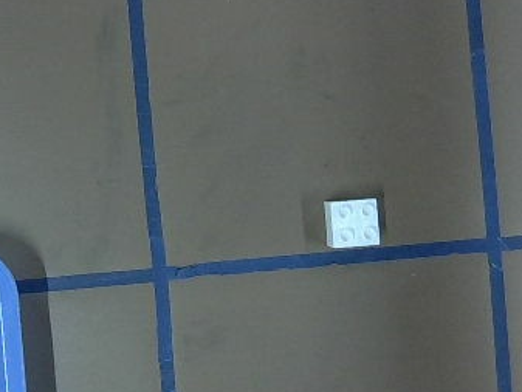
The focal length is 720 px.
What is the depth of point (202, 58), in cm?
51.0
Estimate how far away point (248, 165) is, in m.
0.511
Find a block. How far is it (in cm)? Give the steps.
Position in the image: (352, 219)
Opposite edges: (327, 225), (378, 221)
Apparent span = √((378 - 327)² + (225 - 221)²) = 51 px
True span ≈ 3.5 cm
Distance = focal length · true span / apparent span = 720 · 3.5 / 51 = 49.4 cm
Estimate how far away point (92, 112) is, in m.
0.510
